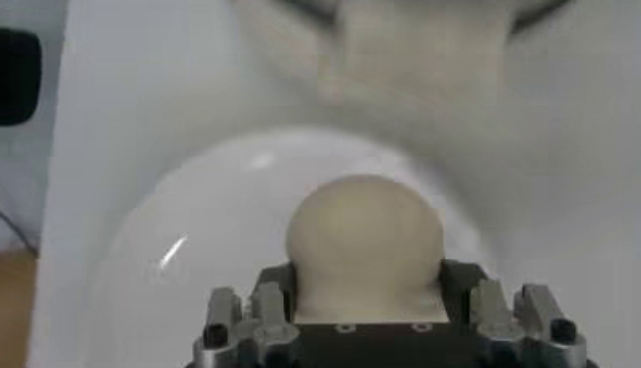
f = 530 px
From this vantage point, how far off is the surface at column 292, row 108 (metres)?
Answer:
~0.440 m
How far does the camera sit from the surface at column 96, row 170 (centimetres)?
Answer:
~42.6 cm
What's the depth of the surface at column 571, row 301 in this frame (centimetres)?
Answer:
~43.8 cm
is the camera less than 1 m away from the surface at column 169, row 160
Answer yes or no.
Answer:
yes
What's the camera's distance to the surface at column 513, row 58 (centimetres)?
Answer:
~45.7 cm
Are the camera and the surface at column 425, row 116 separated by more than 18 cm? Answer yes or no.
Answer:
yes
